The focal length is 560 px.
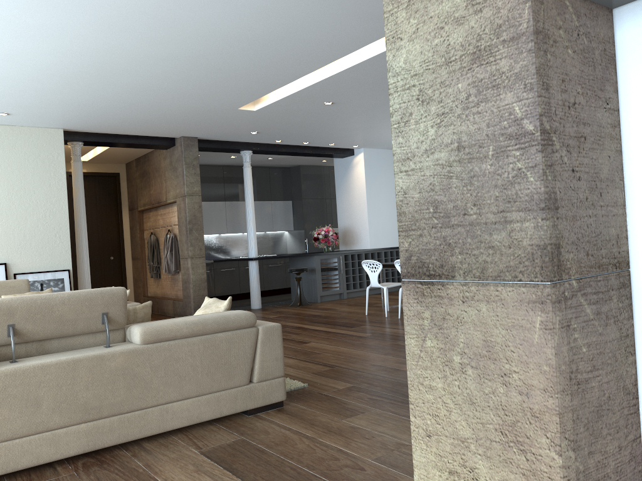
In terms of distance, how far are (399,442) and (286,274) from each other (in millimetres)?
9744

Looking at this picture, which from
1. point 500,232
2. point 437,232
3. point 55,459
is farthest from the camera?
point 55,459

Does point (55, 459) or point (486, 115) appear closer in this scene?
point (486, 115)

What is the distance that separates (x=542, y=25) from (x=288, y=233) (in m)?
12.4

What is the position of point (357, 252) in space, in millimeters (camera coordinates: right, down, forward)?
(718, 231, 11076)

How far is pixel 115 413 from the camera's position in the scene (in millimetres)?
3202

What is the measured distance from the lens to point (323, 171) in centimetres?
1351

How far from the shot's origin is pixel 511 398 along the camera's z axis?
144 cm

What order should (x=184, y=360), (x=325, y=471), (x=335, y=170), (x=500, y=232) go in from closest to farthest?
(x=500, y=232) < (x=325, y=471) < (x=184, y=360) < (x=335, y=170)

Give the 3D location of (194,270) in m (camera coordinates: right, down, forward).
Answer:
(-2.06, 0.49, 9.01)

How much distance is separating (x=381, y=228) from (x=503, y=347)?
10.1m

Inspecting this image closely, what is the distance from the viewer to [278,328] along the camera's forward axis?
3.87 metres

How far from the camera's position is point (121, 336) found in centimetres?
350

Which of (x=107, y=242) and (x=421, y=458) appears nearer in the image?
(x=421, y=458)

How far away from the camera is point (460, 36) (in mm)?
1509

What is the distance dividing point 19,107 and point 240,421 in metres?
5.17

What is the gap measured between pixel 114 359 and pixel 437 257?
2.30 meters

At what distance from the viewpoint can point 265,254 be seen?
12940 mm

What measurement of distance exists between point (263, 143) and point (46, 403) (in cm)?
772

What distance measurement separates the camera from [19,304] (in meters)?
3.08

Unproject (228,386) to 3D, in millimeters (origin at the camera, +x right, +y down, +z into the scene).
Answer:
(-604, 953, 3634)

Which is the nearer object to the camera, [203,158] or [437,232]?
[437,232]

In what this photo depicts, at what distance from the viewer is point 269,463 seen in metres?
2.91
